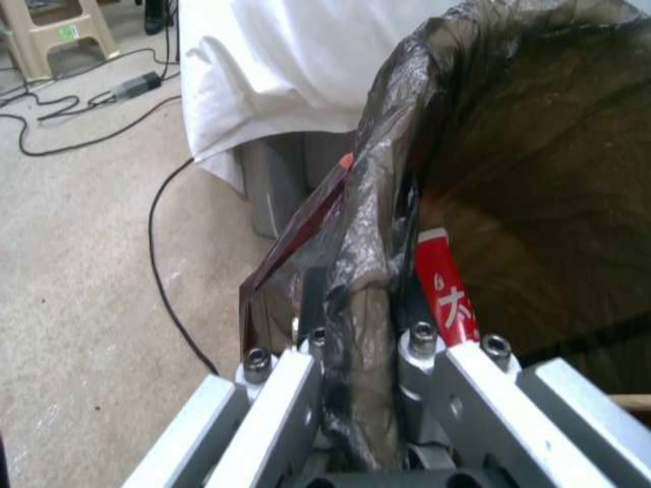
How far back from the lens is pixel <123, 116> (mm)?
1059 mm
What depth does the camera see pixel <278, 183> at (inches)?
23.7 in
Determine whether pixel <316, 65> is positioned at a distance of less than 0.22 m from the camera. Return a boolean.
false
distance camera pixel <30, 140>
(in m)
0.988 m
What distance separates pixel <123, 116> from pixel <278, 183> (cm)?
75.5 cm
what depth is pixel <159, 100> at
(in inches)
43.9 in
